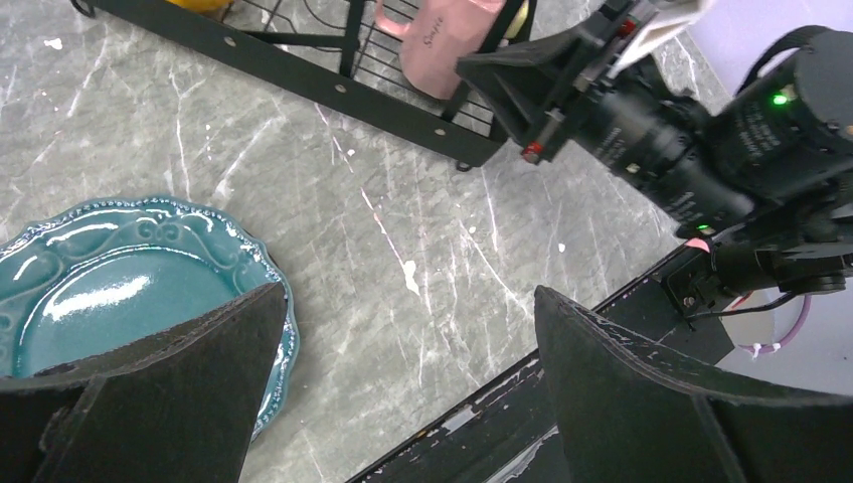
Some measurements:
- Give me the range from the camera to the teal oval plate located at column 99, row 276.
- approx. 298 millimeters
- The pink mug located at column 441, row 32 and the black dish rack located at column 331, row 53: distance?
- approx. 131 millimeters
